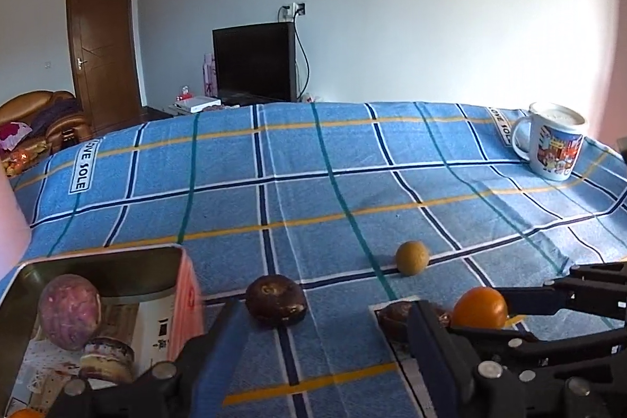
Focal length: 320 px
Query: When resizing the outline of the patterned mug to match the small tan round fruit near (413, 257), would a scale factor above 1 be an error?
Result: yes
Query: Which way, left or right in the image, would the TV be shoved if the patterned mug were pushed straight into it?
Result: left
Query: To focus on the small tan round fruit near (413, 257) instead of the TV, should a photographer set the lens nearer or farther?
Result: nearer
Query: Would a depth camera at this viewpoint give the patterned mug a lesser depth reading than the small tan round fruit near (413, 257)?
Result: no
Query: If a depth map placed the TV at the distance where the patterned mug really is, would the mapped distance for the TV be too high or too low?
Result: too low
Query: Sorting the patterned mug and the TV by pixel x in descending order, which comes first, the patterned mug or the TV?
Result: the patterned mug
